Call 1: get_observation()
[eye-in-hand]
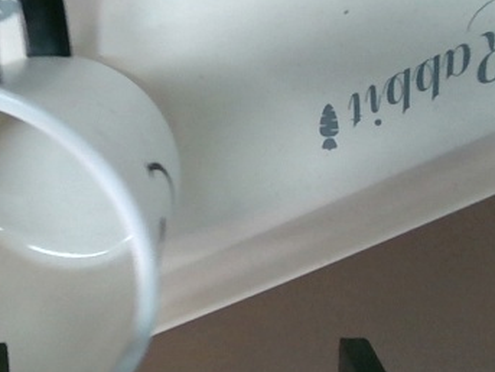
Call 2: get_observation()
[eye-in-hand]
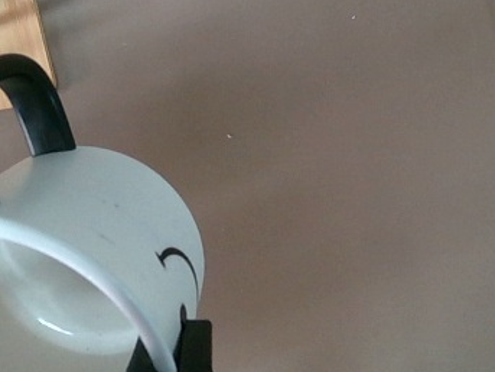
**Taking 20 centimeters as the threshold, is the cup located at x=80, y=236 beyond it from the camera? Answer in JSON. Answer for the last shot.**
{"estimate": false}

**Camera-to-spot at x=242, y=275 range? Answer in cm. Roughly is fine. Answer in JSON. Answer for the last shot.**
{"estimate_cm": 57}

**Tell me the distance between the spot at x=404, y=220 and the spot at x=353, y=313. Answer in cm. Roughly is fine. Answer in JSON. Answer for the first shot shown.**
{"estimate_cm": 4}

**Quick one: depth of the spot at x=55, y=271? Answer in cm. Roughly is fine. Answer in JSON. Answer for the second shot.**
{"estimate_cm": 21}

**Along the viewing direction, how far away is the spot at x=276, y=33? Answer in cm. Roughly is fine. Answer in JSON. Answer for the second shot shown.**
{"estimate_cm": 48}

